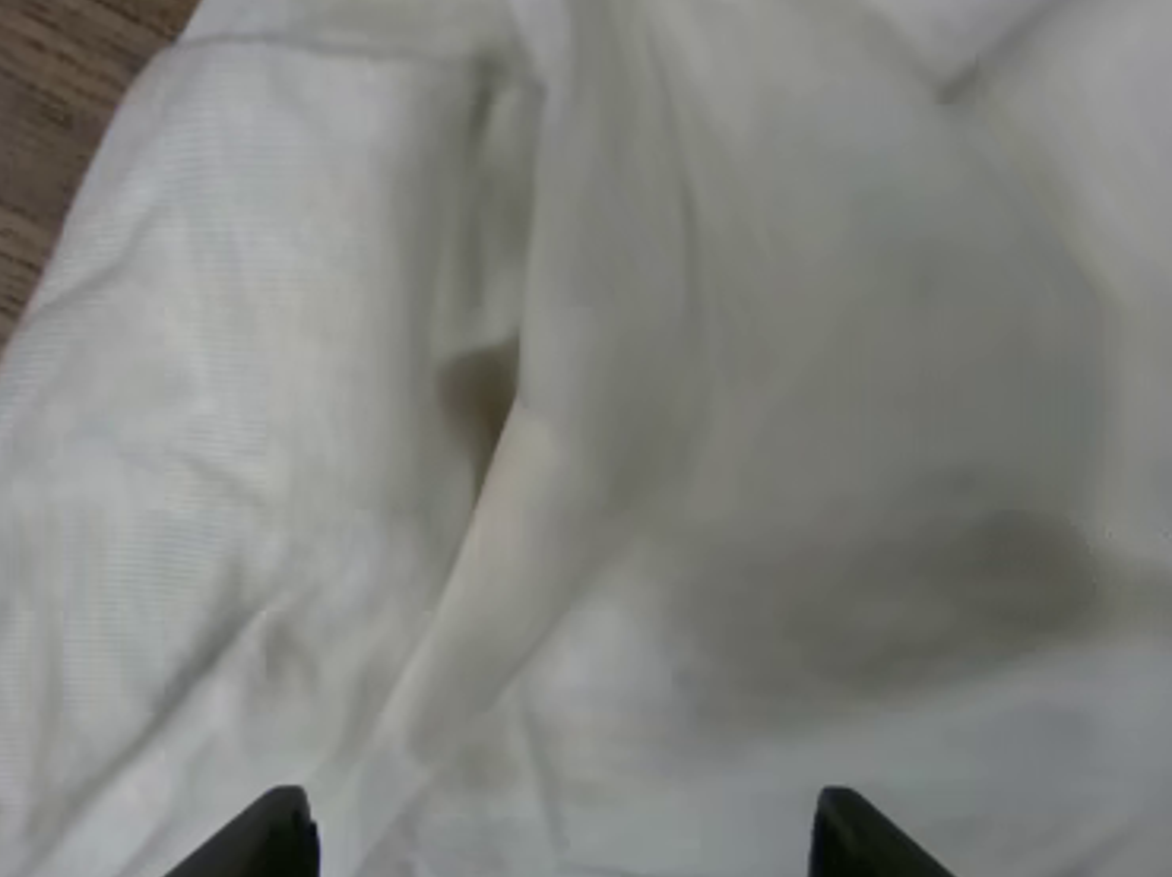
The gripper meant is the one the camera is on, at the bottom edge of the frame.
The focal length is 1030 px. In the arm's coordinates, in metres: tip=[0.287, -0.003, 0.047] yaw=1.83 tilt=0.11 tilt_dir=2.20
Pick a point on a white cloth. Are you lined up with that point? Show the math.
White cloth: at (593, 476)
Going straight down, the gripper lands at: (526, 545)
Error right in the picture ≈ 0.010 m
Error up in the picture ≈ 0.010 m
Picture right, in the arm's axes = (cos(yaw), sin(yaw)) = (cos(1.83), sin(1.83)) = (-0.256, 0.967)
Picture up, in the arm's axes = (-sin(yaw), cos(yaw)) = (-0.967, -0.256)
Move = error right × picture right + error up × picture up = 0.010 × (-0.256, 0.967) + 0.010 × (-0.967, -0.256) = (-0.012, 0.007) m
Goal = tip + move = (0.287, -0.003) + (-0.012, 0.007) = (0.275, 0.004) m
Length of the move = √((-0.012)² + 0.007²) = 0.014 m
Lined up (within 0.02 m)? 0.014 < 0.02, so yes
